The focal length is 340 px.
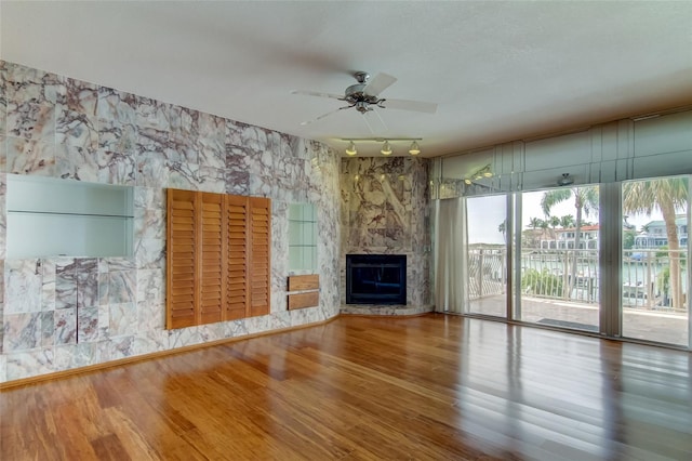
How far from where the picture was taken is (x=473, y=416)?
2496 mm

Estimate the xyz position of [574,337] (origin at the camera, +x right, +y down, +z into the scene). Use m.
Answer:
(3.10, 1.45, 4.63)

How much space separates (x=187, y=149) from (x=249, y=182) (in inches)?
34.0

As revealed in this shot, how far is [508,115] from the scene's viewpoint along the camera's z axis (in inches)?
166

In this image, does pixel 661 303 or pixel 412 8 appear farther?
pixel 661 303

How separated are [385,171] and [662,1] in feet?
14.0

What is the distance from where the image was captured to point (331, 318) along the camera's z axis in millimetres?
5688

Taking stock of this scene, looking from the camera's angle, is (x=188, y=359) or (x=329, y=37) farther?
(x=188, y=359)

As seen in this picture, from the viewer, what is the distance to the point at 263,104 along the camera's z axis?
3957 mm

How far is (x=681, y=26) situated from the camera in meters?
2.45

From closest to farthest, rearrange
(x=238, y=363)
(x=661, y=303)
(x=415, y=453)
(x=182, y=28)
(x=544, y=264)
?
1. (x=415, y=453)
2. (x=182, y=28)
3. (x=238, y=363)
4. (x=661, y=303)
5. (x=544, y=264)

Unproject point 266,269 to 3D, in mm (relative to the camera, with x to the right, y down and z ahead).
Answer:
(-1116, 554, 4789)

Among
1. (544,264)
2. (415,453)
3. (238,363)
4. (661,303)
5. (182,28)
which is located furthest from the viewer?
(544,264)

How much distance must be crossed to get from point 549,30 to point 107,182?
167 inches

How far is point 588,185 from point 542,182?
1.89 feet

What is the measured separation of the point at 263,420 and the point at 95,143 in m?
3.18

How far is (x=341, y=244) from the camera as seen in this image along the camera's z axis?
20.3ft

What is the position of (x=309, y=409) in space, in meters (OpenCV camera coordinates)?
(-0.28, 1.36, 2.60)

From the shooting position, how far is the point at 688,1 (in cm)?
221

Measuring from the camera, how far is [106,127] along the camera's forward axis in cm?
356

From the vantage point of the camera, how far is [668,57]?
288cm

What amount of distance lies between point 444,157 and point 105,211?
5261 mm

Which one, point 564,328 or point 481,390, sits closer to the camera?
point 481,390
